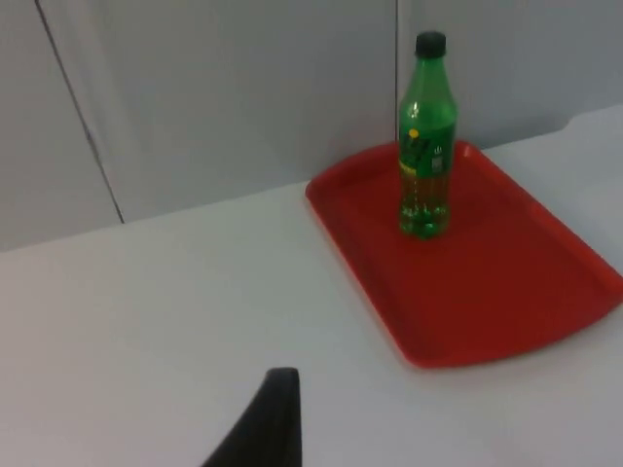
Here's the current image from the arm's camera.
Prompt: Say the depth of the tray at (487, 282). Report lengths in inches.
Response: 26in

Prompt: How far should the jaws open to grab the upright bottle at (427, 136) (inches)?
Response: 2in

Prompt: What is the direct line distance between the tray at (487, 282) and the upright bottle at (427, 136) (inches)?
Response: 7in

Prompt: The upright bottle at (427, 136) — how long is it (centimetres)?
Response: 24cm

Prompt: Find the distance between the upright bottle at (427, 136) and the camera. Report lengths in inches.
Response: 25in

